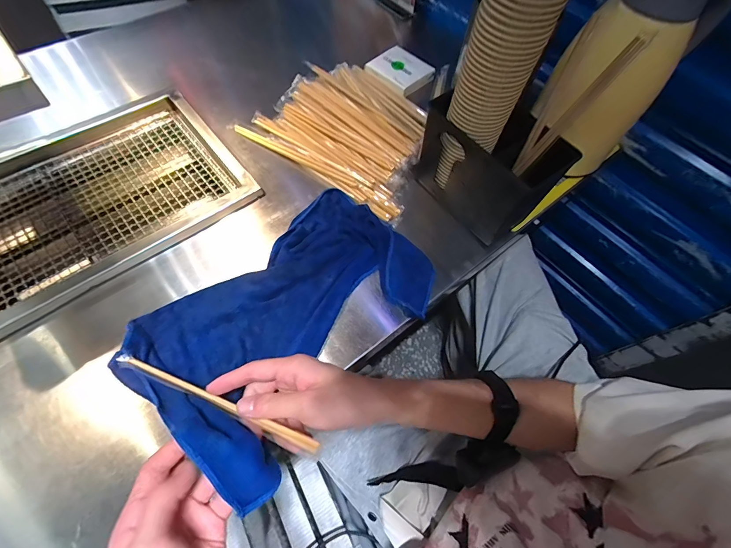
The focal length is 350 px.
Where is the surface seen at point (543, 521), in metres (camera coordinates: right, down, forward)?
(0.181, 0.252, 0.353)

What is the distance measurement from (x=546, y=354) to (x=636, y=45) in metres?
0.401

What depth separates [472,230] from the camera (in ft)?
1.642

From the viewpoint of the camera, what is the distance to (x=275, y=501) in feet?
1.847

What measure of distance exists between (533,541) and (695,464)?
0.164 metres

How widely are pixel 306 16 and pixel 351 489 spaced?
134.0 centimetres

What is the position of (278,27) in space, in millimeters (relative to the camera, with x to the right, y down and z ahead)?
(-319, -898, 1262)

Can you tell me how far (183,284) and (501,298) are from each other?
2.305ft

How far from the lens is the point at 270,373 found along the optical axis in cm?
32.7

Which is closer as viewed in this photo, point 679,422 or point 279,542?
point 679,422

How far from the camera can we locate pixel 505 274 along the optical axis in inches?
24.28

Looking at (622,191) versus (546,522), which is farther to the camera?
(622,191)

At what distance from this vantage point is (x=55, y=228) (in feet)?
1.591

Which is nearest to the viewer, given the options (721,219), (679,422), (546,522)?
(679,422)

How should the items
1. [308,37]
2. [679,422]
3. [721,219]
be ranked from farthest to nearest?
1. [308,37]
2. [721,219]
3. [679,422]

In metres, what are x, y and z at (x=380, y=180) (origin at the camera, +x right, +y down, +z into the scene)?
(0.022, -0.137, 0.508)

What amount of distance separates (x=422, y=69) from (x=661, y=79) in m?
0.353

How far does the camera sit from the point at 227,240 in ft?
2.801

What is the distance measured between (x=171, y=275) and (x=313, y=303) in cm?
53.8

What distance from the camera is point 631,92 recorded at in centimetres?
48.2

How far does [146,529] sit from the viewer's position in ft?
0.776

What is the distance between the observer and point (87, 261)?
46.8 cm

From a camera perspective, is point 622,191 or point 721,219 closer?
point 721,219
